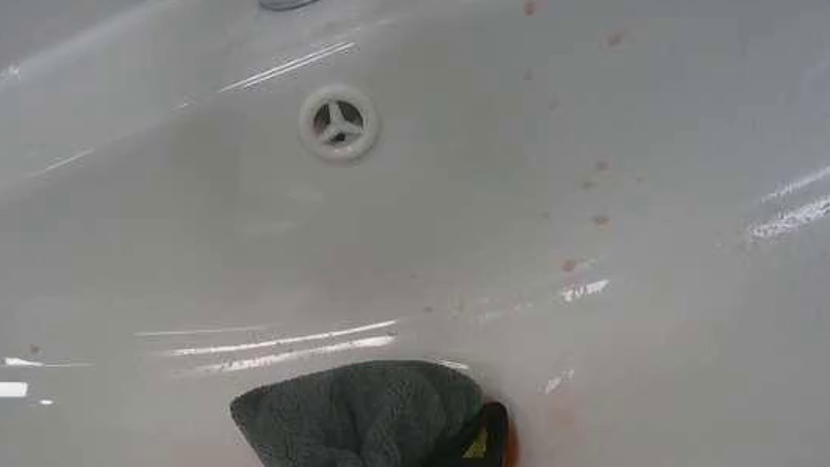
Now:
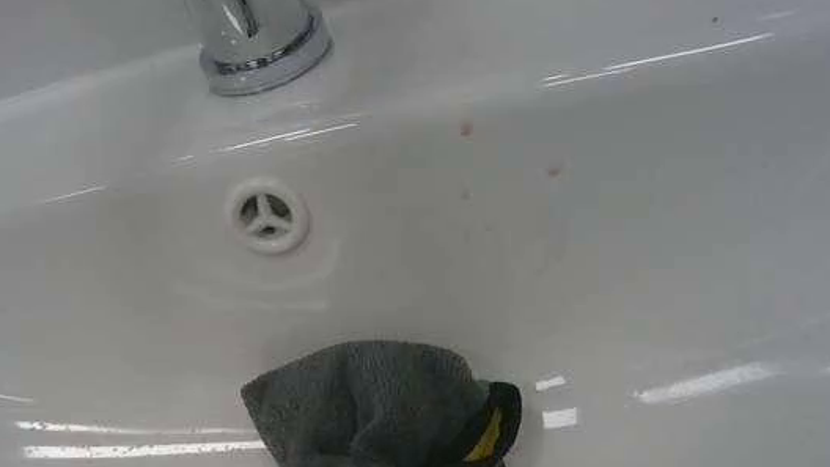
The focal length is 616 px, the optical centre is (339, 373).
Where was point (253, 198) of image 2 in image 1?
[325, 107]
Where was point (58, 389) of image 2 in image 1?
[151, 318]
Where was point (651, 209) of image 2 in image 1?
[711, 65]
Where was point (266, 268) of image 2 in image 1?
[338, 175]
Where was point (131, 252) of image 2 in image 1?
[209, 176]
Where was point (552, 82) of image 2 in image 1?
out of view
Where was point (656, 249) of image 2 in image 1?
[716, 105]
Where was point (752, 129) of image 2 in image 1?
out of view
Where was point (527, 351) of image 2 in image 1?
[591, 224]
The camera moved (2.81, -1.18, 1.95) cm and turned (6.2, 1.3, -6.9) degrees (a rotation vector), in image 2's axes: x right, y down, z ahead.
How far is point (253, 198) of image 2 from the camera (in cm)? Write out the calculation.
Match in image 1: (325, 107)
Lens distortion: small
Corrected for the turn = (325, 107) rotated by (-6.2, -1.3, 6.9) degrees = (339, 182)
Disparity in x = 339 − 253 = 86 px
Pixels from centre = 339 − 339 = 0 px
Depth = (focal length × move right − pixels from centre × move ahead) ÷ disparity = (616 × 2.81 − 0 × 1.95) ÷ 86 = (1730.96 − 0) ÷ 86 = 1730.96 ÷ 86 = 20.1 cm
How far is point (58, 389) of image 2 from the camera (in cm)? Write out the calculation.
Match in image 1: (151, 318)
Lens distortion: small
Corrected for the turn = (151, 318) rotated by (-6.2, -1.3, 6.9) degrees = (141, 361)
Disparity in x = 141 − 58 = 83 px
Pixels from centre = 141 − 339 = -198 px
Depth = (focal length × move right − pixels from centre × move ahead) ÷ disparity = (616 × 2.81 − (-198) × 1.95) ÷ 83 = (1730.96 − (-386.1)) ÷ 83 = 2117.06 ÷ 83 = 25.5 cm
